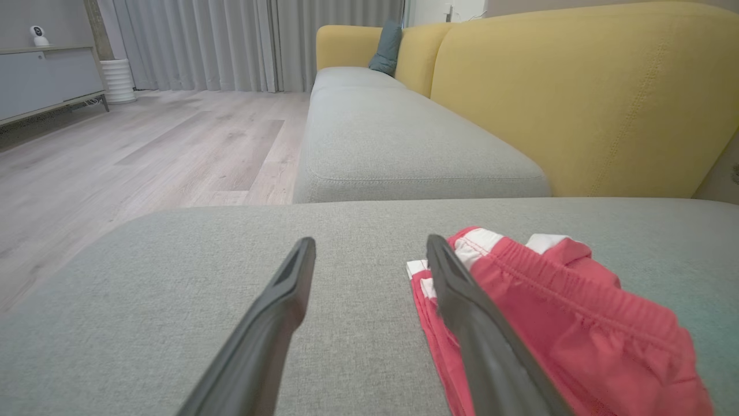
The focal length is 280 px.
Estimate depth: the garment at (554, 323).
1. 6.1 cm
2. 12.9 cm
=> 2
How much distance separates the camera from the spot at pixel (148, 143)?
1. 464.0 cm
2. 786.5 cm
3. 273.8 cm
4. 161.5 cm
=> 4
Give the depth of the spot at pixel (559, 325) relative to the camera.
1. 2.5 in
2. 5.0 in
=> 2
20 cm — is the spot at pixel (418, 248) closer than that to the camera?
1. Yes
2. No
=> 2
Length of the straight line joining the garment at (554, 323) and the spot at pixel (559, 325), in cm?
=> 0.2 cm
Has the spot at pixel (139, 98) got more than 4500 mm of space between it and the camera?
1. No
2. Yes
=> 1
